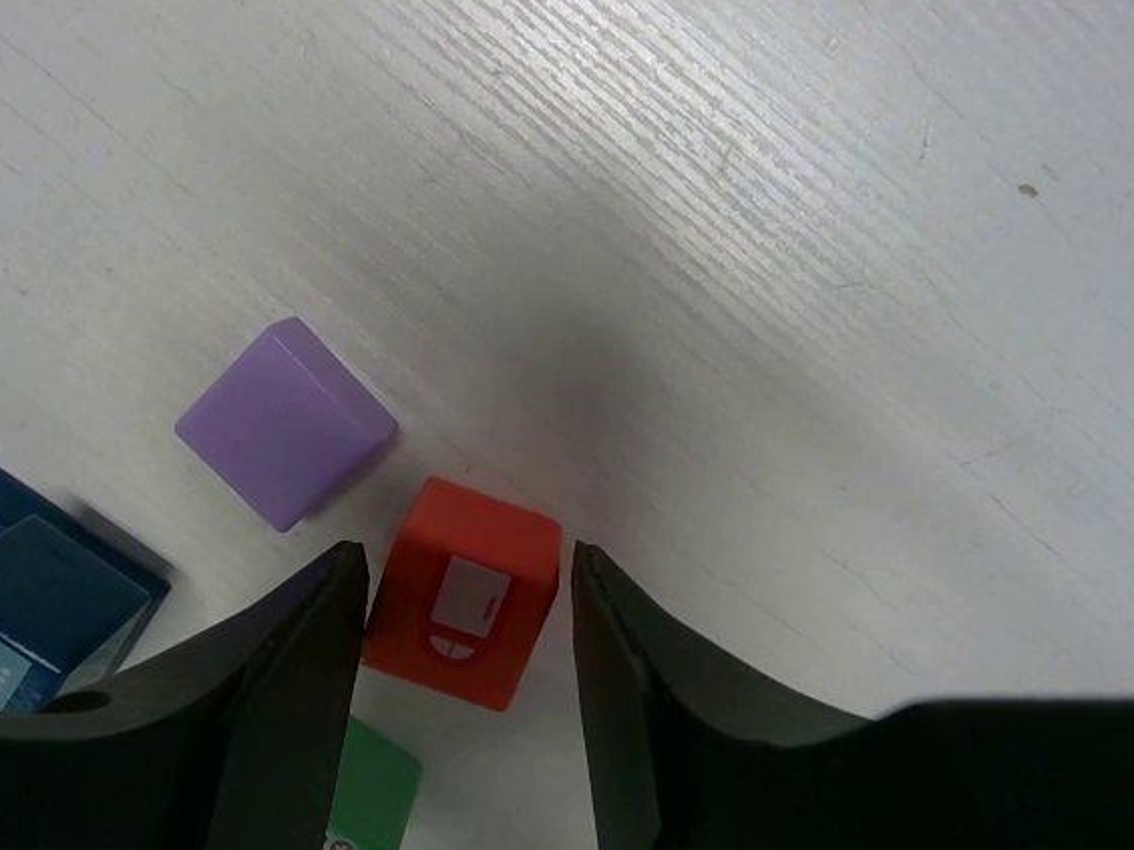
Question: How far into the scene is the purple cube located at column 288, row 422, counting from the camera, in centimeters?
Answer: 14.8 cm.

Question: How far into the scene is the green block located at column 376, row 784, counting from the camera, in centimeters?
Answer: 17.2 cm.

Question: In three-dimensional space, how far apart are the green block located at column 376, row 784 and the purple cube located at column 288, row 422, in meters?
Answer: 0.082 m.

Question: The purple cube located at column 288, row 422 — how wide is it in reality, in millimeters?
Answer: 32 mm.

